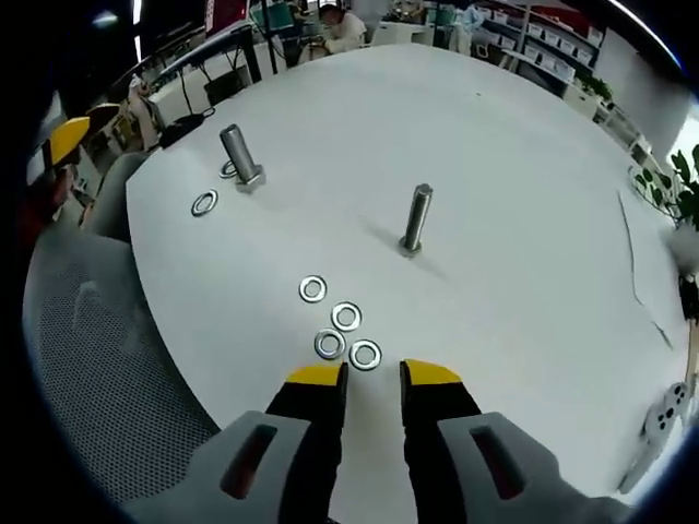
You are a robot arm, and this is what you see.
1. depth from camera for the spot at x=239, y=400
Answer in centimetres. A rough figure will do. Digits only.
12
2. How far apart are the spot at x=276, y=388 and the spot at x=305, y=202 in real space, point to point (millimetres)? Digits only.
146
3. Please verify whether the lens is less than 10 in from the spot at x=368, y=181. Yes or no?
Yes
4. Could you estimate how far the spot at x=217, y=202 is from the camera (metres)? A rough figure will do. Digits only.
0.20
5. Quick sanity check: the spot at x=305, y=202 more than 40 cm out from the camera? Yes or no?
No
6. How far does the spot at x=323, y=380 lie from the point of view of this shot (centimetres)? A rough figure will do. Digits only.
8
